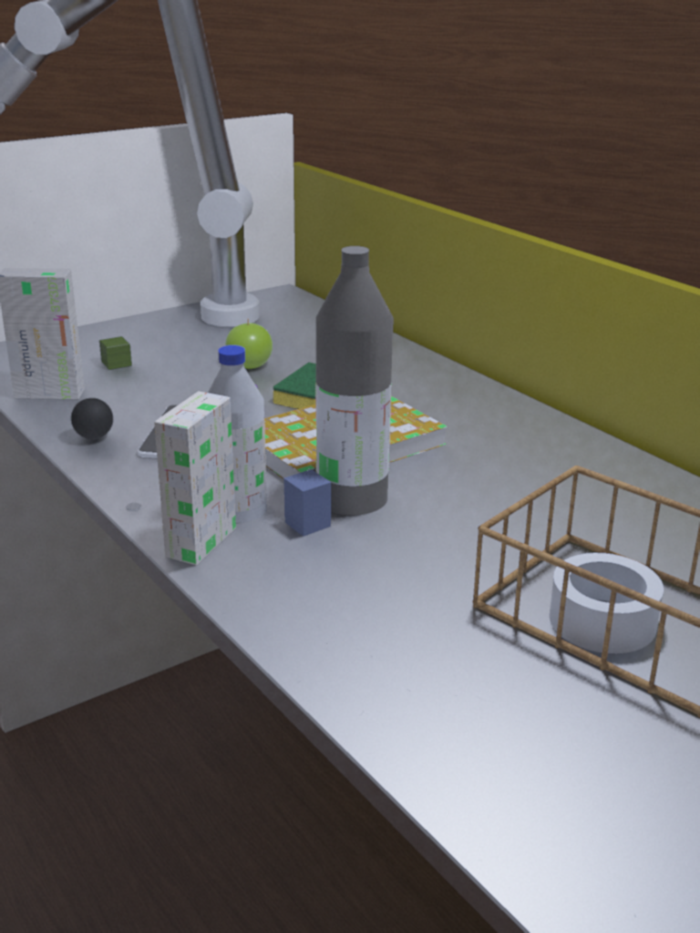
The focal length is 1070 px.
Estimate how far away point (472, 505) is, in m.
1.300
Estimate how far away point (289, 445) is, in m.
1.381
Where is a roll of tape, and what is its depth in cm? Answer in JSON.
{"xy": [593, 614], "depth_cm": 102.6}
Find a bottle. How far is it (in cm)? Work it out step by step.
Pixel: (354, 388)
Opposite edges: (354, 246), (354, 515)
Apparent size = 515 - 246 = 269 px
Actual size: about 31.7 cm
Depth = focal length * actual size / apparent size = 1070 * 31.7 / 269 = 126.1 cm
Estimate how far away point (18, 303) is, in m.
1.503
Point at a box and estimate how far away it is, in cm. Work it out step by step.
Pixel: (196, 476)
Opposite edges: (191, 396), (199, 562)
Apparent size = sqrt((199 - 191)^2 + (562 - 396)^2) = 166 px
Actual size: about 18.3 cm
Depth = focal length * actual size / apparent size = 1070 * 18.3 / 166 = 118.0 cm
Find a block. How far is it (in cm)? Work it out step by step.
Pixel: (115, 353)
Opposite edges: (113, 337), (118, 367)
Apparent size = sqrt((118 - 113)^2 + (367 - 337)^2) = 30 px
Actual size: about 4.7 cm
Depth = focal length * actual size / apparent size = 1070 * 4.7 / 30 = 167.6 cm
